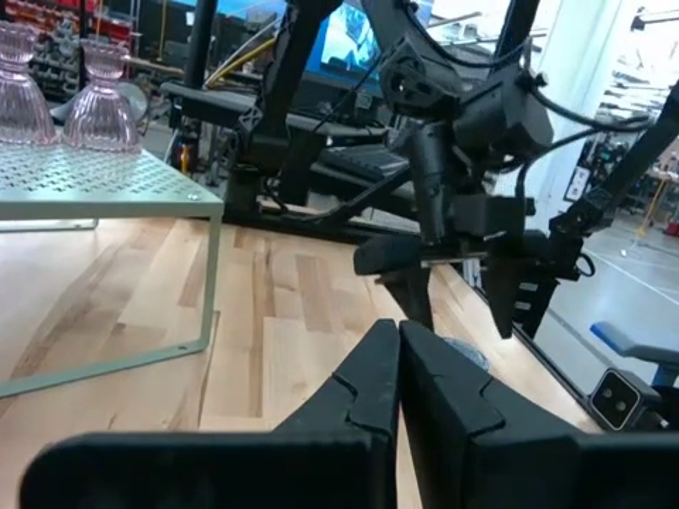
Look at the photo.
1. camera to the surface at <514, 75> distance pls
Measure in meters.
0.359 meters, roughly.
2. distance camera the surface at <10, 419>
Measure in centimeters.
Roughly 28.8 centimeters.
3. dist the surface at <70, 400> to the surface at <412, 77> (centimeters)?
About 35.9 centimeters.
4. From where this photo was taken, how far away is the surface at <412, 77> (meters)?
Its depth is about 0.393 meters.
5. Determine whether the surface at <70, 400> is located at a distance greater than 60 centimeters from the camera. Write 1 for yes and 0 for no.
0
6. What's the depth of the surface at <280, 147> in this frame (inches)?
That's 27.3 inches.
